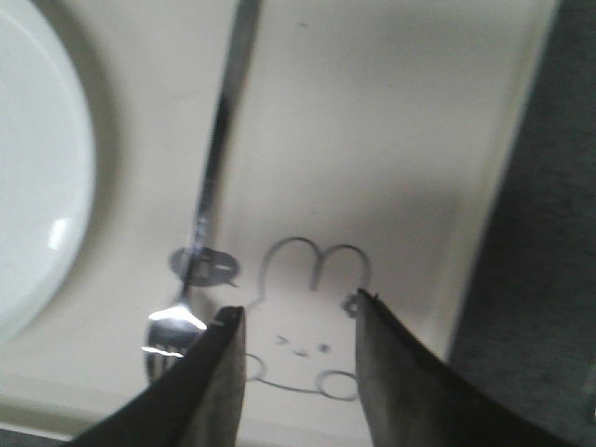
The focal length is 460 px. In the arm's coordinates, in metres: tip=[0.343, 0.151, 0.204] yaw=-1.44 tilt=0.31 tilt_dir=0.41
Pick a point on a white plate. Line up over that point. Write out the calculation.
White plate: pixel (47, 142)
Going straight down, the gripper lands at: (321, 271)
Gap right in the image: about -0.116 m
Gap up in the image: about 0.060 m
Image right, in the arm's axes = (cos(yaw), sin(yaw)) = (cos(-1.44), sin(-1.44)) = (0.130, -0.991)
Image up, in the arm's axes = (-sin(yaw), cos(yaw)) = (0.991, 0.130)
Move = gap right * image right + gap up * image up = -0.116 * (0.130, -0.991) + 0.060 * (0.991, 0.130) = (0.044, 0.123) m
Goal = tip + move = (0.343, 0.151) + (0.044, 0.123) = (0.387, 0.274) m
Length of the move = sqrt(0.044^2 + 0.123^2) = 0.131 m
Lined up before the move (within 0.02 m)? 0.131 >= 0.02, so no
